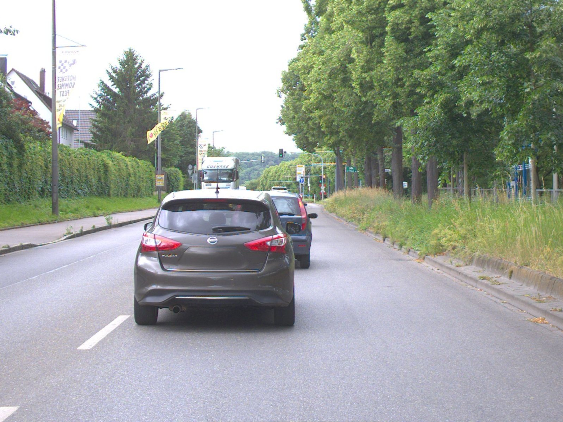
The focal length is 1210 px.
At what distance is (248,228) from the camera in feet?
41.5

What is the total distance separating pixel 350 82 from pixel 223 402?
42.6 meters

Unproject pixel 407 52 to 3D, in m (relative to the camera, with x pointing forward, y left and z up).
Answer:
(39.16, -4.12, 5.11)

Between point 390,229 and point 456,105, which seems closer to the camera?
point 456,105

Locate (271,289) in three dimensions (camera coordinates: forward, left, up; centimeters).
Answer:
(1251, 10, -81)

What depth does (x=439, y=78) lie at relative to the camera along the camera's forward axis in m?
33.8

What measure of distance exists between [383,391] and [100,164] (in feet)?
213

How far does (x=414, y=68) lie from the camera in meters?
39.5

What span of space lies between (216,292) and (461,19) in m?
23.1

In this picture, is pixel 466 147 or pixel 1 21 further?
pixel 466 147

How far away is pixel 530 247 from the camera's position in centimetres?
1892

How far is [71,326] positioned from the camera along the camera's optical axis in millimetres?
13603

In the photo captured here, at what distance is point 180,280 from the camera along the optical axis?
41.0ft

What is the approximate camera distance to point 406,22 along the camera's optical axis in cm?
3961

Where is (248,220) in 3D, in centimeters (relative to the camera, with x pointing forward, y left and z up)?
(1275, 35, -10)

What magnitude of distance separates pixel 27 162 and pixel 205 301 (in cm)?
4011

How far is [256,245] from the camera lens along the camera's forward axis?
1264 cm

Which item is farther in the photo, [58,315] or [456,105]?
[456,105]

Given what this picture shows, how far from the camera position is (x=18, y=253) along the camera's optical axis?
29456mm

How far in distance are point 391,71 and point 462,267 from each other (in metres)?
18.2

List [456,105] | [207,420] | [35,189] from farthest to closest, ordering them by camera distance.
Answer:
[35,189]
[456,105]
[207,420]

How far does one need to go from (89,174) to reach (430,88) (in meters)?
33.6

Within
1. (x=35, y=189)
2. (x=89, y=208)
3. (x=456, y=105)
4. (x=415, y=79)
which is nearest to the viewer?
(x=456, y=105)
